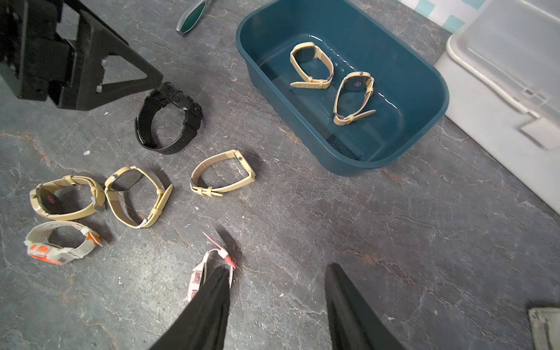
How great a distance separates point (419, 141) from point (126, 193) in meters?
0.391

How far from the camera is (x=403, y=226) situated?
0.763 ft

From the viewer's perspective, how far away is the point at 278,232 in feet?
0.756

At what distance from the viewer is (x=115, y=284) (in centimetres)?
21.1

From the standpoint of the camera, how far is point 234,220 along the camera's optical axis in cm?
23.5

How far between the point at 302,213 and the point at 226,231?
0.304 feet

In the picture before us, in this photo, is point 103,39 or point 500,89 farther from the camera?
point 500,89

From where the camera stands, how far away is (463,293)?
210mm

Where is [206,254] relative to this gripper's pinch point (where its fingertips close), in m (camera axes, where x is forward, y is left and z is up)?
(0.102, 0.070, -0.028)

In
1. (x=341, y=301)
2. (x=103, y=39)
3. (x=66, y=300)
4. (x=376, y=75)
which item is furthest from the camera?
(x=376, y=75)

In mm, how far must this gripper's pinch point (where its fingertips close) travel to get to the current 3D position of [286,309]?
138

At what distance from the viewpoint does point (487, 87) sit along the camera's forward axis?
8.72 inches

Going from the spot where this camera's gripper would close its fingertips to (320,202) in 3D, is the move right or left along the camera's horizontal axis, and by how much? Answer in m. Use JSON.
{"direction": "right", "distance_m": 0.054}

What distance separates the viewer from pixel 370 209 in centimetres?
24.0

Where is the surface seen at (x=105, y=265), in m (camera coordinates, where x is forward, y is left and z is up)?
(0.217, 0.190, -0.098)

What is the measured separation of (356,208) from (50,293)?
0.349 meters

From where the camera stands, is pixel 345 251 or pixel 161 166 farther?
pixel 161 166

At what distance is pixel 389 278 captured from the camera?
0.215 meters

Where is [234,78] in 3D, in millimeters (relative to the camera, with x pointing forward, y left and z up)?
(307, 64, 134)

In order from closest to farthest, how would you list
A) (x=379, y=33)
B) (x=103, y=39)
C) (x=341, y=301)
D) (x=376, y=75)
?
(x=341, y=301)
(x=103, y=39)
(x=379, y=33)
(x=376, y=75)

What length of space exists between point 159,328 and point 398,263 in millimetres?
261

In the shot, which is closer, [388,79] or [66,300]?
[66,300]

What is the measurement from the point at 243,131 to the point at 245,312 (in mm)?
203

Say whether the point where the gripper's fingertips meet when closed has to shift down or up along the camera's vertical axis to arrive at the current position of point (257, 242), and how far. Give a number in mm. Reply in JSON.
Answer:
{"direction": "down", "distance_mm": 27}

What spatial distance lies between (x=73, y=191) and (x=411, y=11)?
594mm

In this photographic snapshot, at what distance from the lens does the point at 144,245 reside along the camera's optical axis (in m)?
0.225

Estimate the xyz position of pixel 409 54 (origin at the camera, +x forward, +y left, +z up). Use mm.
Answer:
(237, -161, 131)
